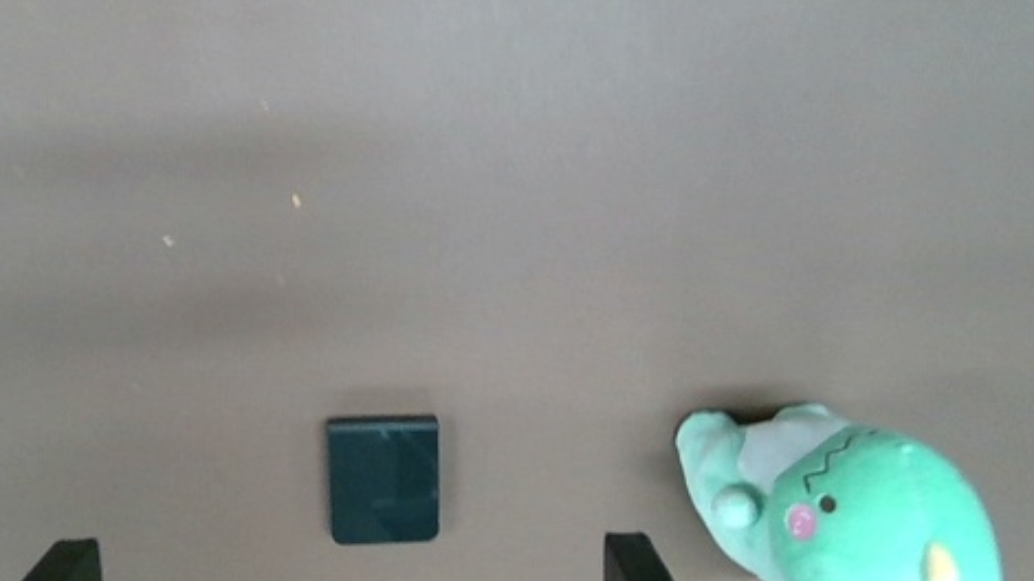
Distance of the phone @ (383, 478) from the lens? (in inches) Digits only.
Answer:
21.4
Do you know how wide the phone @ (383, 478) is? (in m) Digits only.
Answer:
0.072
